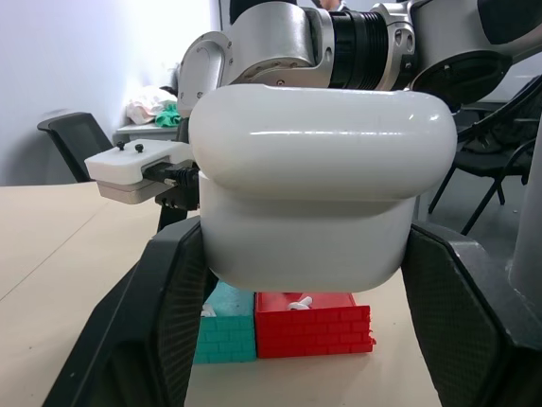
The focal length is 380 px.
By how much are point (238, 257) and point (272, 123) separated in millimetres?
34

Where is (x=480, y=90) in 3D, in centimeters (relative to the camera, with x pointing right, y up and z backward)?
(15.0, 8.1, -26.1)

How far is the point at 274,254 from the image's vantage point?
0.287 ft

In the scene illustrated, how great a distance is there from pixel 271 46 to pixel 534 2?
0.539 ft

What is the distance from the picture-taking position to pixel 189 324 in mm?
78

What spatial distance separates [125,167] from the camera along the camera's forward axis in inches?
8.53

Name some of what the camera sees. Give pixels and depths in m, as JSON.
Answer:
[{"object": "case", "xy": [315, 199], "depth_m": 0.079}]

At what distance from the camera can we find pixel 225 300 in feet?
0.879

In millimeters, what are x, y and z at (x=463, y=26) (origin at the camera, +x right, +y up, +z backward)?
(125, 116, -239)

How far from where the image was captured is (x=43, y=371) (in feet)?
0.889

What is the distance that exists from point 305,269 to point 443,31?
0.748 feet

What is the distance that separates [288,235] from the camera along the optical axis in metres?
0.085

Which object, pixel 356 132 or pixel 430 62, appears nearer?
pixel 356 132

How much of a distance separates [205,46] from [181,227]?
197mm

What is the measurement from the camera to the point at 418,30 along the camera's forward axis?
0.251 m

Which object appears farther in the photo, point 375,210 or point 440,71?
point 440,71

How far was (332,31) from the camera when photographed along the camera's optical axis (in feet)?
0.774

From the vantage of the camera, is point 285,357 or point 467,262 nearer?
point 467,262
